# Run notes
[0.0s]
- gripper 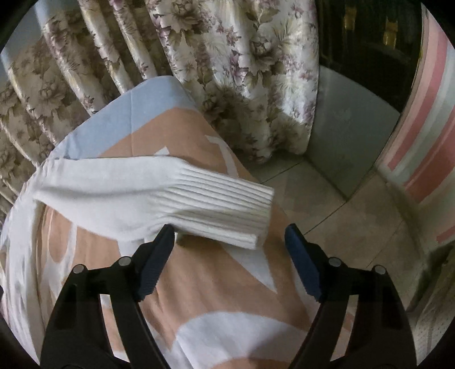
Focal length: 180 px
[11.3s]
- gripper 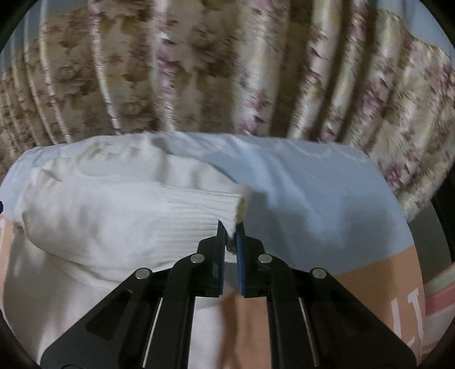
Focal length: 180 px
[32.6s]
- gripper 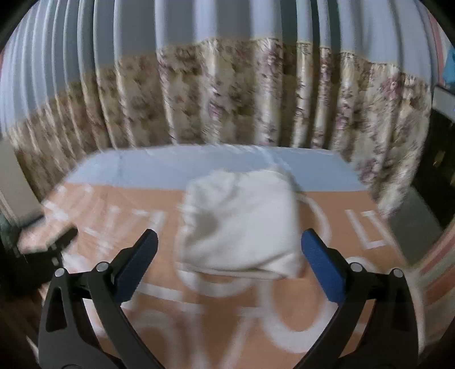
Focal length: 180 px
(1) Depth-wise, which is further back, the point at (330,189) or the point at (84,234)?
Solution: point at (330,189)
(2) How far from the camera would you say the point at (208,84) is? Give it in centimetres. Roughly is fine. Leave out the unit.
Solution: 63
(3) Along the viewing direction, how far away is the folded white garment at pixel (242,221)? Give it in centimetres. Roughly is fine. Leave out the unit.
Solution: 27
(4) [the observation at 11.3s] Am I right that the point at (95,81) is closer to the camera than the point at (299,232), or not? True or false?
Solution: false
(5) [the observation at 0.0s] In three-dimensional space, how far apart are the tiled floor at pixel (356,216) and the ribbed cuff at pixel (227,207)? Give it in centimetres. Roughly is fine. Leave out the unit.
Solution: 79
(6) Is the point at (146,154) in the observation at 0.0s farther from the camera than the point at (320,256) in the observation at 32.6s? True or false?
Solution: true
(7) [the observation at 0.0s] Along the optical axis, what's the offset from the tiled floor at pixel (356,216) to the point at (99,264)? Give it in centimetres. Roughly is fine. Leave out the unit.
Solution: -52
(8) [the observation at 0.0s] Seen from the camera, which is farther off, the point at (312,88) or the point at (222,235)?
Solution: point at (312,88)
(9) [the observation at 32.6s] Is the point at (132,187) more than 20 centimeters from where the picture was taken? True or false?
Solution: true
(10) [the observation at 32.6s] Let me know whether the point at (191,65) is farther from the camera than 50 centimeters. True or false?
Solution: true
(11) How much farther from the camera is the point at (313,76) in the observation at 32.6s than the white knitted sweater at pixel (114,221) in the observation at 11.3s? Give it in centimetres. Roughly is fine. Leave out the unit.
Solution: 37
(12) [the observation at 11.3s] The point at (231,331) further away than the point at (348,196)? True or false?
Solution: false
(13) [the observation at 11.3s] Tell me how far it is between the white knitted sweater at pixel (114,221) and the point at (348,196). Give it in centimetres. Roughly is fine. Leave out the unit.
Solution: 32
